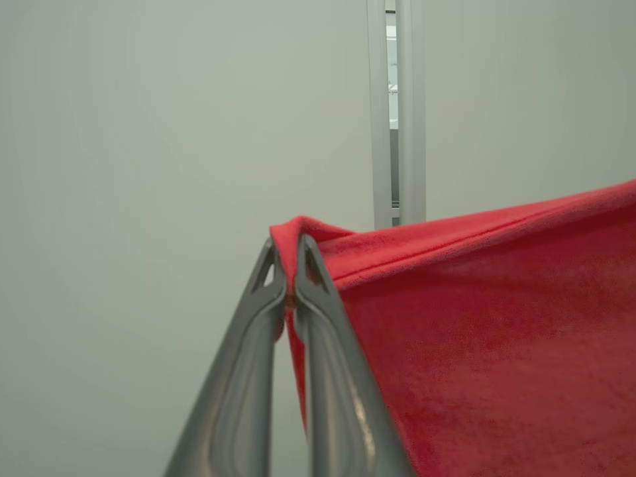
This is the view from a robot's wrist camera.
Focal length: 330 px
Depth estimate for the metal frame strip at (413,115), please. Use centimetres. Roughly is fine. 46 centimetres.
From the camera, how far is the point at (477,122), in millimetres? 484 millimetres.
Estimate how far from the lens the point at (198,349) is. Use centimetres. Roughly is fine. 46 centimetres.
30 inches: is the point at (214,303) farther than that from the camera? Nope.
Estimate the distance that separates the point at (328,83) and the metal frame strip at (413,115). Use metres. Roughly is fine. 0.12 metres.
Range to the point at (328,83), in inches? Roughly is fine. 17 inches.
